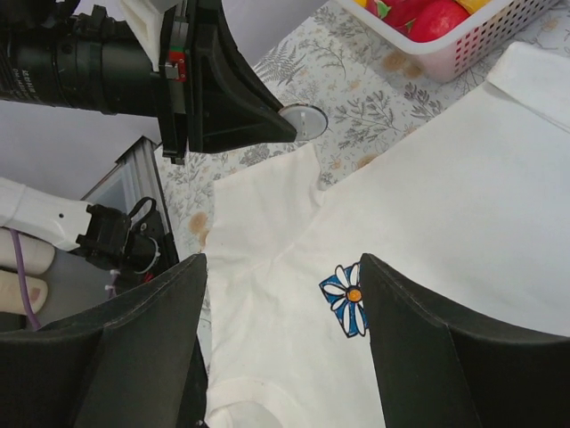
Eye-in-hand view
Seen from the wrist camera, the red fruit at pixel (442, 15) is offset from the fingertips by 18.0 cm right.
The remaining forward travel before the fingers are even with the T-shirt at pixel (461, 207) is 17.8 cm.
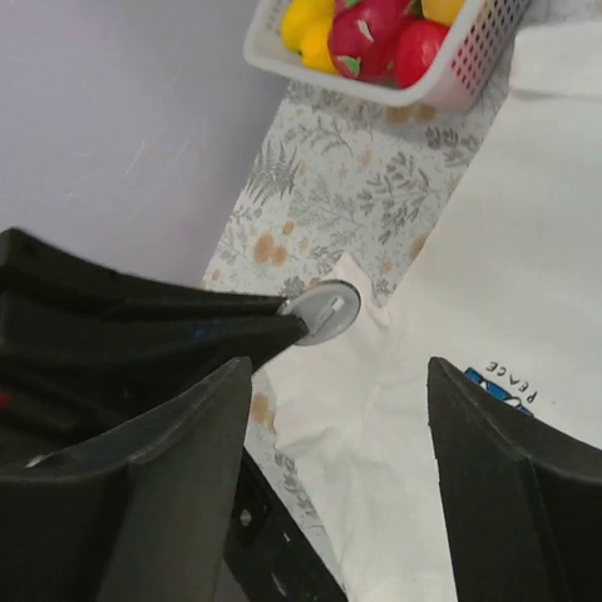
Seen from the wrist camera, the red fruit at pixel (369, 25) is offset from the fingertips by 2.5 cm right.
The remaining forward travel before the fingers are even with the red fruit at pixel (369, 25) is 42.3 cm.
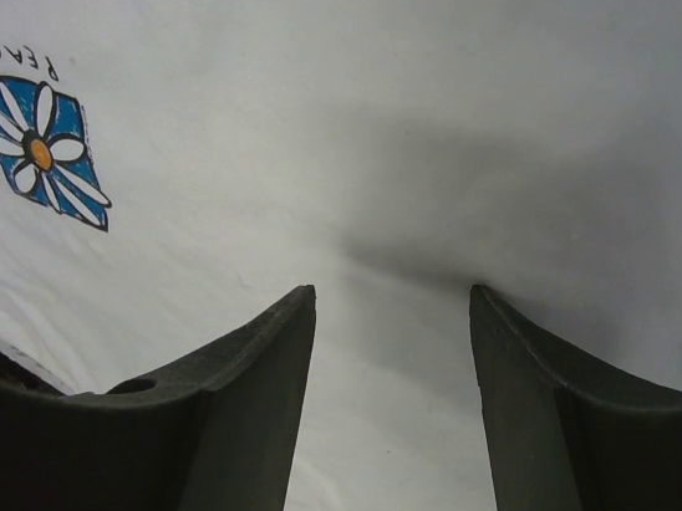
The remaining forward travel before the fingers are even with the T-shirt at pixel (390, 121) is 3.0 cm.
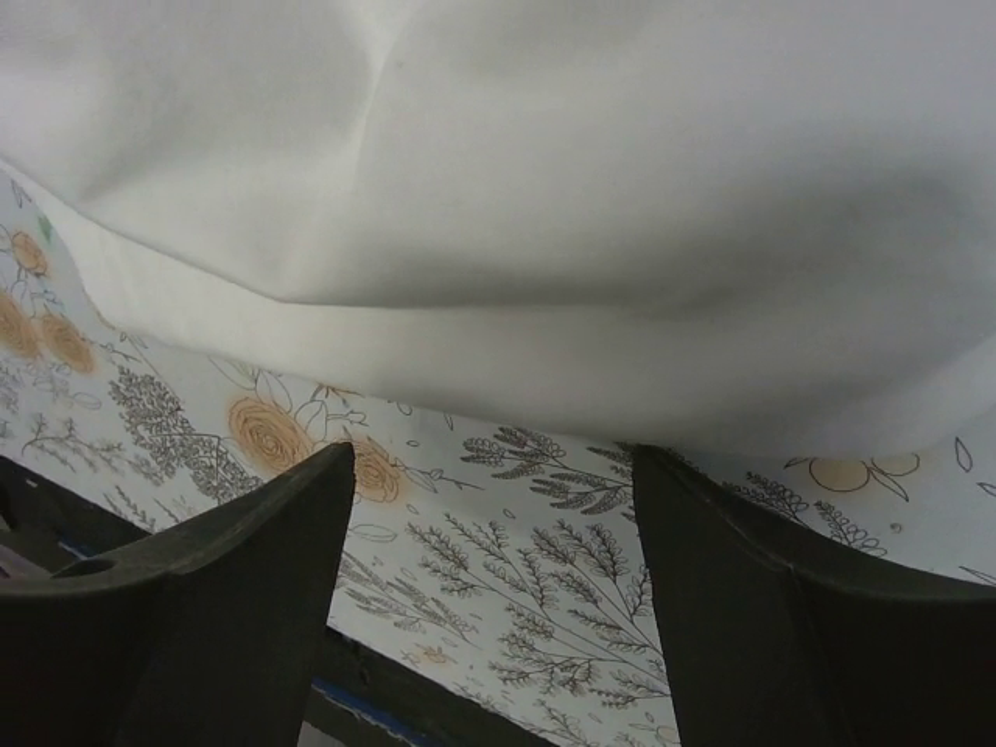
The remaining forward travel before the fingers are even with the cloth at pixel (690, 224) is 0.6 cm.
